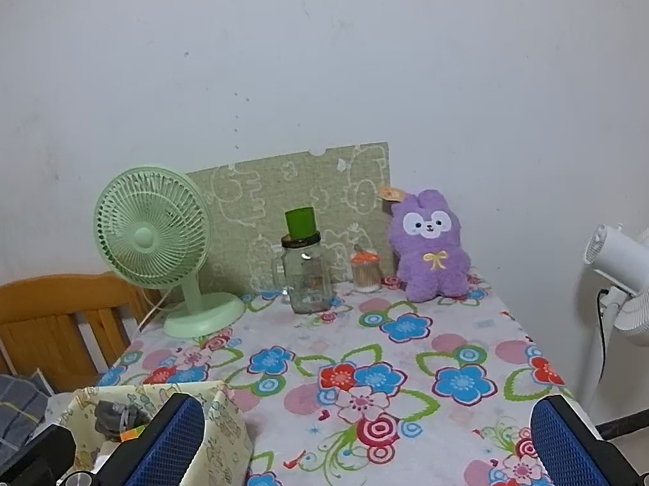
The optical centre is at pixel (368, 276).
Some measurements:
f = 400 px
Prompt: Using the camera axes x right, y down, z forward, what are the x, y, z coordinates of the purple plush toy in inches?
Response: 4.2, -4.0, 28.3

